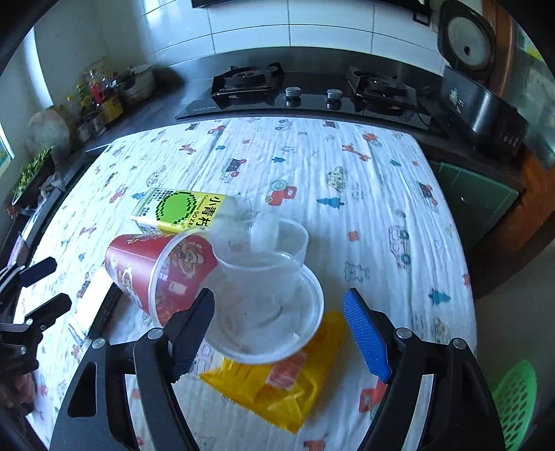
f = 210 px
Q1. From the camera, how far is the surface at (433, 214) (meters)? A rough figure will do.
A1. 0.23 m or so.

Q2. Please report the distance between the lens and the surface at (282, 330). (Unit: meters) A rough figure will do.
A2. The camera is 0.14 m from the surface at (282, 330).

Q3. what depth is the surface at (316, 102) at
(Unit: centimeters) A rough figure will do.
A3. Roughly 46 cm from the viewpoint.

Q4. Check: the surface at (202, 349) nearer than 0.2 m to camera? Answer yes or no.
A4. yes

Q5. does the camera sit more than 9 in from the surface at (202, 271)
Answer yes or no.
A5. no

